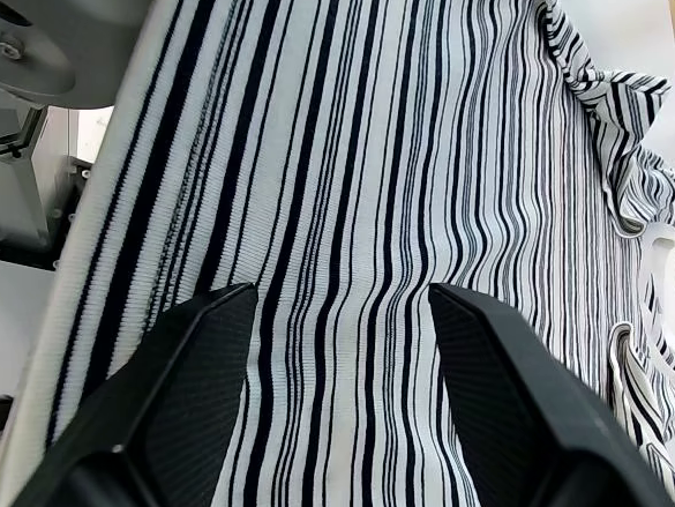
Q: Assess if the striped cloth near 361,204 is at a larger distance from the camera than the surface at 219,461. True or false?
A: true
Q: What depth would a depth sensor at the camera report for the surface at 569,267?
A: The camera depth at the surface at 569,267 is 9.2 inches.
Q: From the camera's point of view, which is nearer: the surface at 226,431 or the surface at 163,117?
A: Comparing the surface at 226,431 and the surface at 163,117, the smaller distance from the camera belongs to the surface at 226,431.
